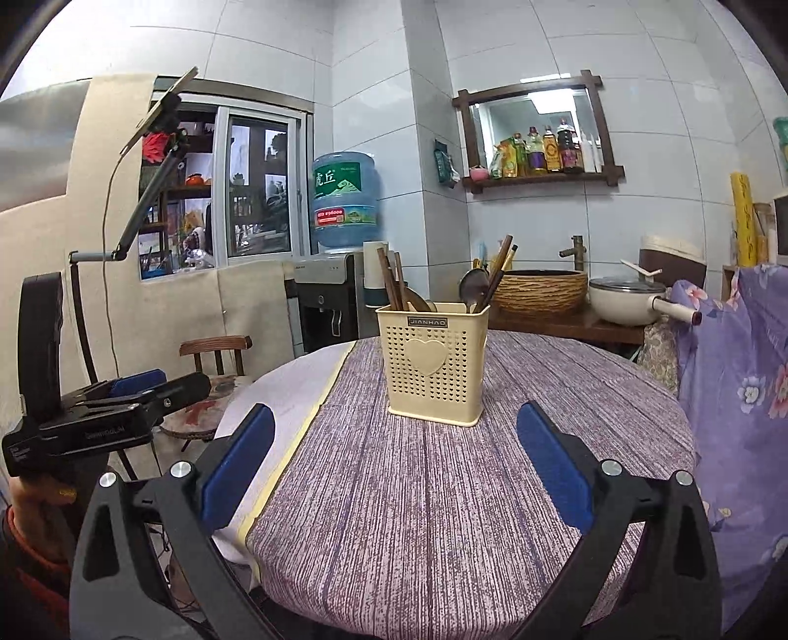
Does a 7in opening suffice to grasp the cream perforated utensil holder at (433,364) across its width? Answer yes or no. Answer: yes
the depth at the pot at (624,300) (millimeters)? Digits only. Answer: 681
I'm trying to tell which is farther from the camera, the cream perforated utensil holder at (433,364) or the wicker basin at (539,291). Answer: wicker basin
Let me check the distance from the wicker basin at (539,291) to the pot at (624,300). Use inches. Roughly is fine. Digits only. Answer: 11
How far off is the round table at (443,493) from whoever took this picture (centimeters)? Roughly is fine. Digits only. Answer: 26
